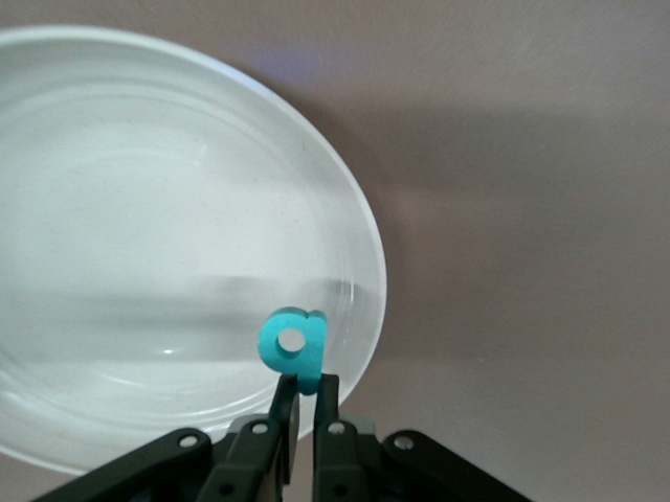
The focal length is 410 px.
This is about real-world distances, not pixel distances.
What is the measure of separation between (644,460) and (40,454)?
36.8 centimetres

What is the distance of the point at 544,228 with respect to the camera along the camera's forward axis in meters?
0.194

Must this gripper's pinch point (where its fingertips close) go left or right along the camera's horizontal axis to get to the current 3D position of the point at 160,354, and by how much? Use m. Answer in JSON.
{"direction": "left", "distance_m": 0.075}

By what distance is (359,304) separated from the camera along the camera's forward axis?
0.593 feet

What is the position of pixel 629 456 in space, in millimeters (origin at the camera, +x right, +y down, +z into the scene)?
(201, 140, 276)

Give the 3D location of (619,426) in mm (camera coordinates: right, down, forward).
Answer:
(184, 113, 262)

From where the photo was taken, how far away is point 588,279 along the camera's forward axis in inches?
8.27

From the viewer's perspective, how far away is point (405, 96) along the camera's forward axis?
0.531ft

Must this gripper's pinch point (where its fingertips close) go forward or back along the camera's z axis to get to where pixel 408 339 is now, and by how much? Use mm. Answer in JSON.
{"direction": "forward", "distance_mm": 49}

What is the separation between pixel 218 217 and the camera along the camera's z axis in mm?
170

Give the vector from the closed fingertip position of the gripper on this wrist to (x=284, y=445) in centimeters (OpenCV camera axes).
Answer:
(-0.6, 0.0, -3.8)

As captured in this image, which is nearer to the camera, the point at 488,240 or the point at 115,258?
the point at 115,258

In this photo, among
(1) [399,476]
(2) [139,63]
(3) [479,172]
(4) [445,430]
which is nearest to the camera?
(1) [399,476]

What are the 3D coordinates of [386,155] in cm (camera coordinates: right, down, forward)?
(2.1, -4.1, 17.1)

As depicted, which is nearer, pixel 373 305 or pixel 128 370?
pixel 373 305

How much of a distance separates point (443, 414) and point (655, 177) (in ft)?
0.545

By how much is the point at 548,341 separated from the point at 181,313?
7.65 inches

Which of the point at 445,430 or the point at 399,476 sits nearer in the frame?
the point at 399,476

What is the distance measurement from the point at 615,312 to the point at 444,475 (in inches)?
7.05

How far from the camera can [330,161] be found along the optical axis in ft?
0.481

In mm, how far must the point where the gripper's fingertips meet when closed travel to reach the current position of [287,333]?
41

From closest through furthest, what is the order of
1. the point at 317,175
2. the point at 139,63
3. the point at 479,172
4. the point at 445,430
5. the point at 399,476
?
1. the point at 399,476
2. the point at 139,63
3. the point at 317,175
4. the point at 479,172
5. the point at 445,430

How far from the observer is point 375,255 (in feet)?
0.536

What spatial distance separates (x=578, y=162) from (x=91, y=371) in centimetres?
24.9

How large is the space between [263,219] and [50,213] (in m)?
0.084

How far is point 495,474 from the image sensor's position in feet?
0.879

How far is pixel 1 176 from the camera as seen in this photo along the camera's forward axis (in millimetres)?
152
